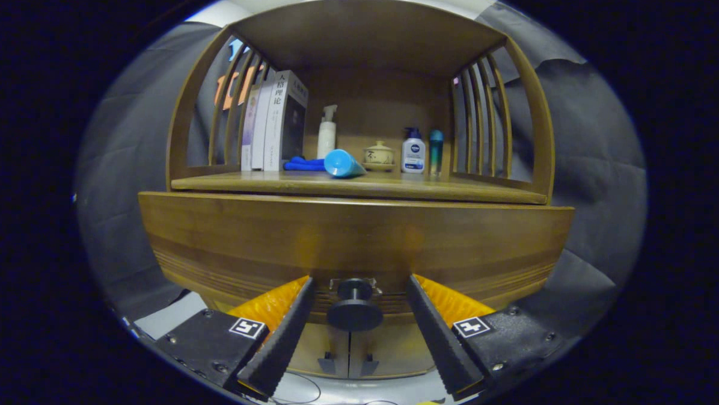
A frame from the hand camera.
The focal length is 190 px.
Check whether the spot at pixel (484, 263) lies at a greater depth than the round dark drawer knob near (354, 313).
yes
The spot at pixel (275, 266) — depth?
14.9 cm
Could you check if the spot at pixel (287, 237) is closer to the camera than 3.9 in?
no
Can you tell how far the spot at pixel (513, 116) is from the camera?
49.2 cm
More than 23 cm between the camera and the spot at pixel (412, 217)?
no
